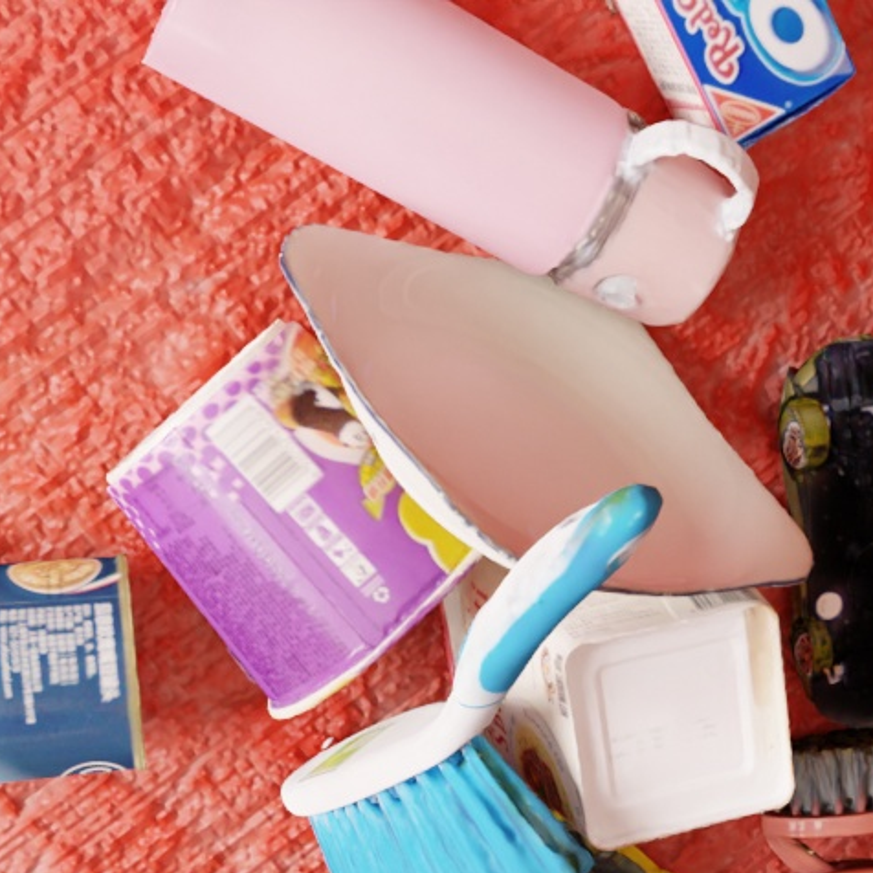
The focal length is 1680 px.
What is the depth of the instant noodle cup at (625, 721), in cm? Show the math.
Edges: (493, 730), (789, 727)
True size ≈ 10.7 cm
Size in pixels = sqrt((789 - 493)^2 + (730 - 727)^2) = 296 px
Depth = focal length * true size / size in pixels = 1680 * 10.7 / 296 = 60.7 cm
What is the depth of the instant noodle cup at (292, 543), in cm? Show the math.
Edges: (194, 394), (384, 652)
True size ≈ 10.9 cm
Size in pixels = sqrt((384 - 194)^2 + (652 - 394)^2) = 320 px
Depth = focal length * true size / size in pixels = 1680 * 10.9 / 320 = 57.2 cm
